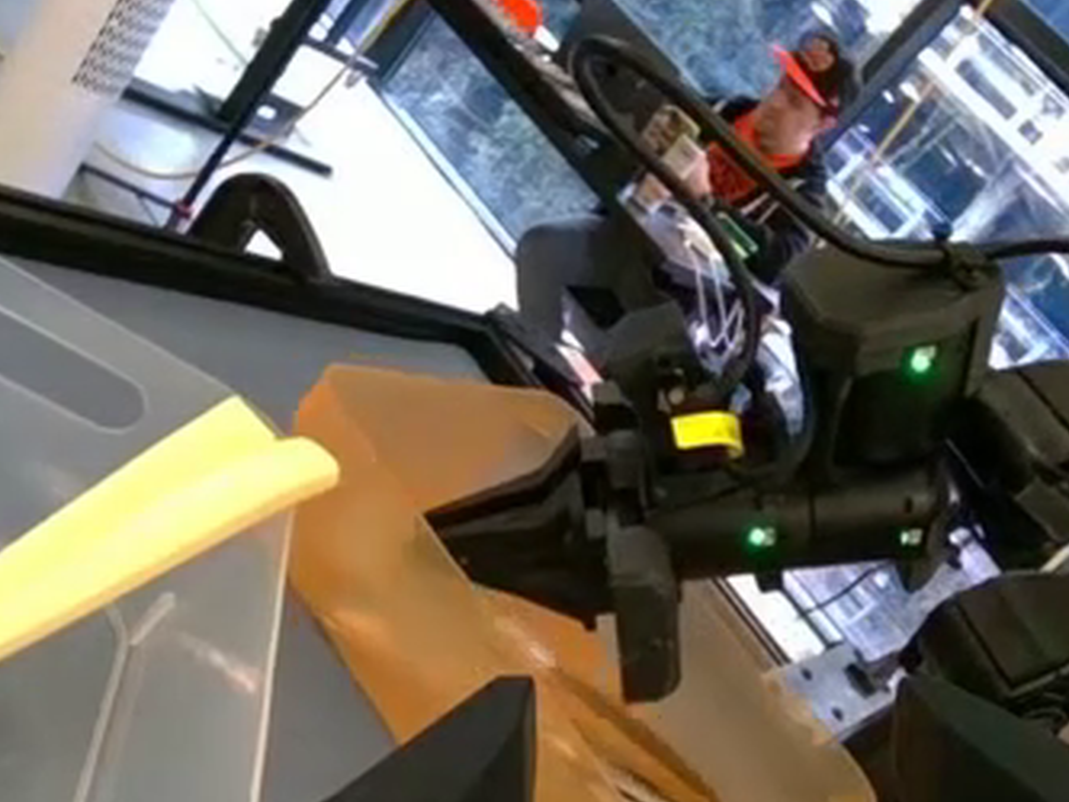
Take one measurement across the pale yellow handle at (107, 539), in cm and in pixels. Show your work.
Physical size: about 2.5 cm
Opposite edges: (83, 494), (133, 587)
Size in pixels = sqrt((133 - 83)^2 + (587 - 494)^2) = 106 px
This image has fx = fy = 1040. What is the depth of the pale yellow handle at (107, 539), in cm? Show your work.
Depth = focal length * physical size / size in pixels = 1040 * 2.5 / 106 = 24.5 cm
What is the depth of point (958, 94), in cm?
322.0
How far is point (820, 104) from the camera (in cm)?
247.0
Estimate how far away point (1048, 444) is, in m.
0.390
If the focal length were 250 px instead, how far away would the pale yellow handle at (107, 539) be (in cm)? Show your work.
Depth = focal length * physical size / size in pixels = 250 * 2.5 / 106 = 5.9 cm
